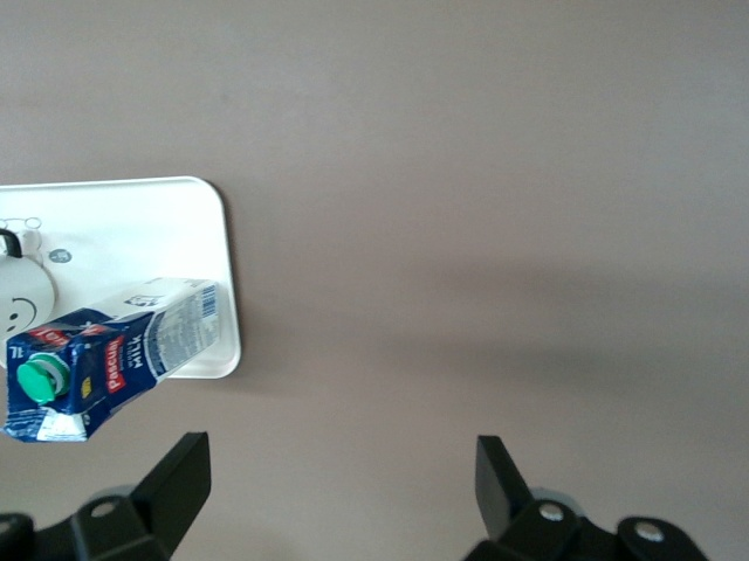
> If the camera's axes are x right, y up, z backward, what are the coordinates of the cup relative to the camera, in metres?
-0.370, -0.007, -0.475
